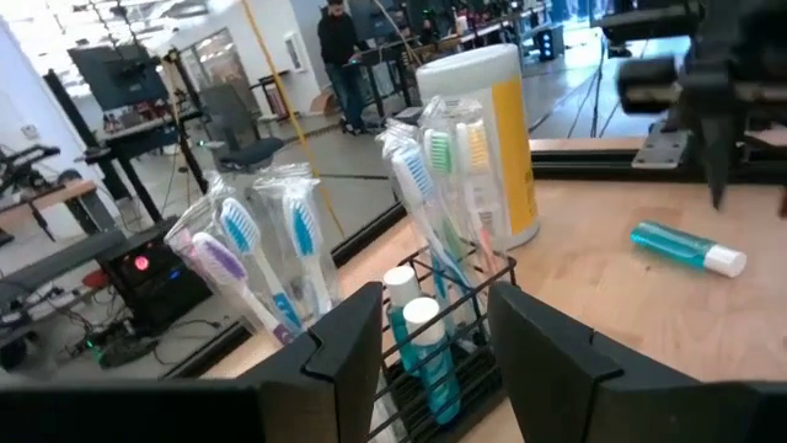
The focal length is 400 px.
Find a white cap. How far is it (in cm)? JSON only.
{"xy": [726, 260], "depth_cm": 33.4}
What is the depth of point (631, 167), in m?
0.52
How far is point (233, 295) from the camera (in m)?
0.20
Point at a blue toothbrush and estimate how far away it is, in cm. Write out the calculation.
Position in the image: (241, 229)
Endpoints: (224, 203), (297, 312)
Apparent span = sqrt((297 - 224)^2 + (312 - 203)^2) = 131 px
True span ≈ 6.9 cm
Depth = focal length * true span / apparent span = 400 * 6.9 / 131 = 21.1 cm
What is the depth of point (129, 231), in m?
2.29
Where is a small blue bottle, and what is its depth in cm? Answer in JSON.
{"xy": [686, 247], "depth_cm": 35.8}
